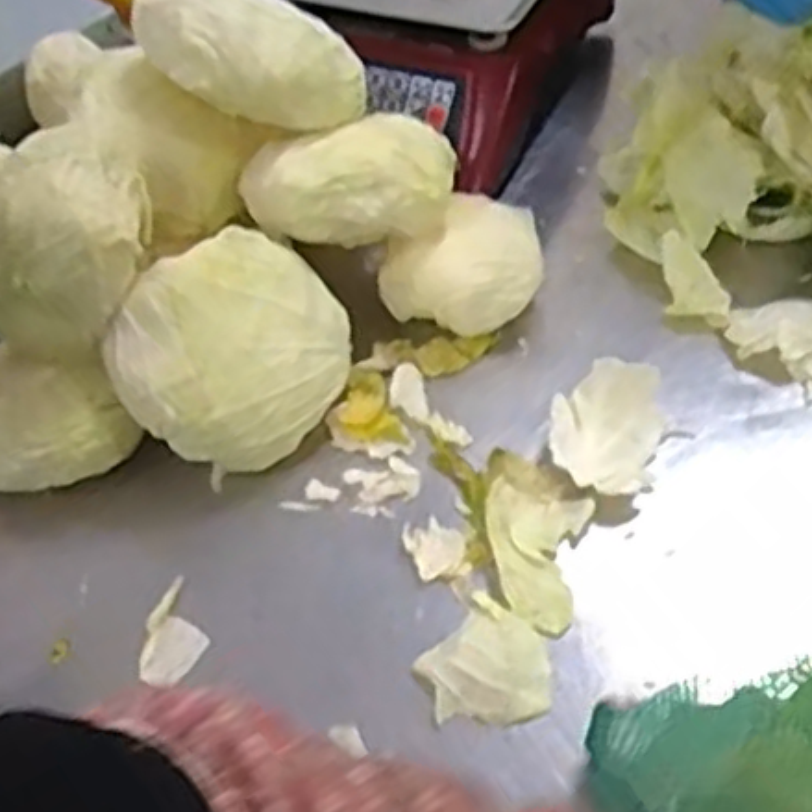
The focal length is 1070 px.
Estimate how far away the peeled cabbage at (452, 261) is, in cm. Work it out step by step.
Edges: (377, 269), (544, 269)
Actual span ≈ 13.0 cm
Span in the image = 544 - 377 = 167 px
Depth = focal length × actual span / span in the image = 1070 × 13.0 / 167 = 83.3 cm
